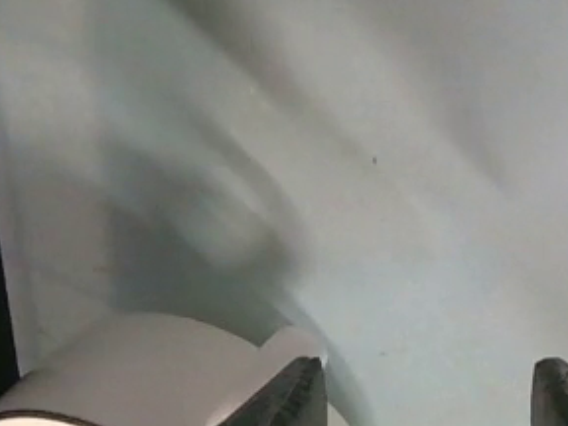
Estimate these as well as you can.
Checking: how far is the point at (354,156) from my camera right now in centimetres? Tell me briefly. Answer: Roughly 18.5cm from the viewpoint.
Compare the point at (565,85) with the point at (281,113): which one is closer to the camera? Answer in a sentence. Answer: The point at (565,85) is the nearer one.
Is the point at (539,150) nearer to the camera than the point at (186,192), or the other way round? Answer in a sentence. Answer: That's the point at (539,150).
